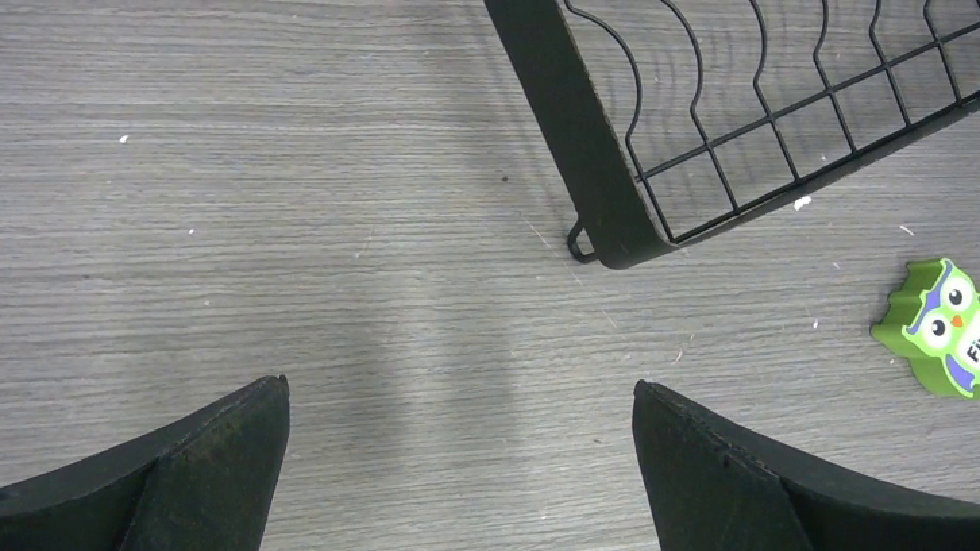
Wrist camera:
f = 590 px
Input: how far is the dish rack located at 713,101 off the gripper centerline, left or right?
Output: Right: 12.4 centimetres.
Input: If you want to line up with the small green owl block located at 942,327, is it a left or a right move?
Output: Right.
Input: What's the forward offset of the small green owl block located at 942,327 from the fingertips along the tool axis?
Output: 10.2 centimetres.
